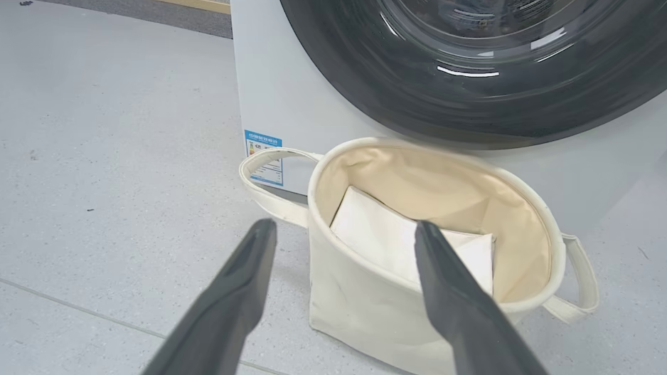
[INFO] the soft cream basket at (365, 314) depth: 390 millimeters
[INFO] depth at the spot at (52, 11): 1290 millimeters
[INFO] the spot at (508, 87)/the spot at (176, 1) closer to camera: the spot at (508, 87)
